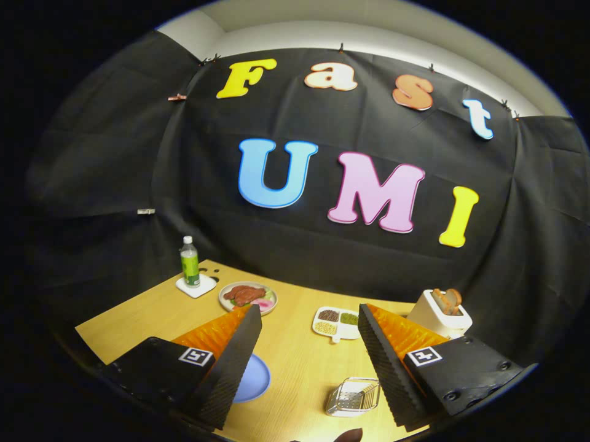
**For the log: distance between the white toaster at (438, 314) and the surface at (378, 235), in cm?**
47.7 cm

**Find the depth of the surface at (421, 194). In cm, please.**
73.7 cm

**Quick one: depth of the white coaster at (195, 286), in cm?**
68.2 cm

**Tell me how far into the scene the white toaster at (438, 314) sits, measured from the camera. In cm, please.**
37.7 cm

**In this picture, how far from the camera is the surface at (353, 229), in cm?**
82.0 cm

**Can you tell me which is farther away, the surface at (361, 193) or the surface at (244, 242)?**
the surface at (244, 242)

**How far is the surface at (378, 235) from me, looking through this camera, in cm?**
80.2 cm

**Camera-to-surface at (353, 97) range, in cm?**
72.5 cm

